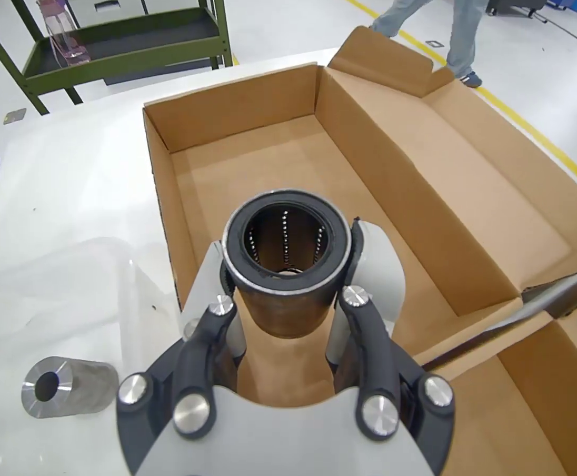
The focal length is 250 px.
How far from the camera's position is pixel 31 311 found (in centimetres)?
17.7

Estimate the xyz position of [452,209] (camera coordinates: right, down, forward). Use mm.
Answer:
(126, -22, 188)

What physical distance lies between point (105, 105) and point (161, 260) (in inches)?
12.16

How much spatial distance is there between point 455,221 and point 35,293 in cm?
30.1

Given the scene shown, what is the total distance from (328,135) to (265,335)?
256 mm

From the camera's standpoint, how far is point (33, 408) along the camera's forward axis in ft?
0.487

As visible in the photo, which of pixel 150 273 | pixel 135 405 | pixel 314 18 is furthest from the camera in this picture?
pixel 314 18

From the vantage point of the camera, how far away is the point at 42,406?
149 millimetres

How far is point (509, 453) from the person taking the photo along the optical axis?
160 millimetres

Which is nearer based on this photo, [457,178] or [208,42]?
[457,178]

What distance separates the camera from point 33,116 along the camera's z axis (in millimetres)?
1349

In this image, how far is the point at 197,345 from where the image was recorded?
74 millimetres

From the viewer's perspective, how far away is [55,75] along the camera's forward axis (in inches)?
28.84

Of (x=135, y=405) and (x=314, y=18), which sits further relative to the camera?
(x=314, y=18)

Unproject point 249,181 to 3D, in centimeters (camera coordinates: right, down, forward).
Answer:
(-4.6, -6.5, 29.4)

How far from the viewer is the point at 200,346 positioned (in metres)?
0.074

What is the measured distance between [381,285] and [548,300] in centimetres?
14.3

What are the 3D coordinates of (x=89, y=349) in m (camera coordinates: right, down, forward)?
(-0.171, 0.096, 0.213)

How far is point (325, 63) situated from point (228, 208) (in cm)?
32.8

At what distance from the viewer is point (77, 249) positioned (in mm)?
151

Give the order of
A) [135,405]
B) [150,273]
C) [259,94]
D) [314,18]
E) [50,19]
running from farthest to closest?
[314,18], [50,19], [259,94], [150,273], [135,405]

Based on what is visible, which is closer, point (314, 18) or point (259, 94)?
point (259, 94)

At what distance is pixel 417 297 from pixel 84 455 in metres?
0.293
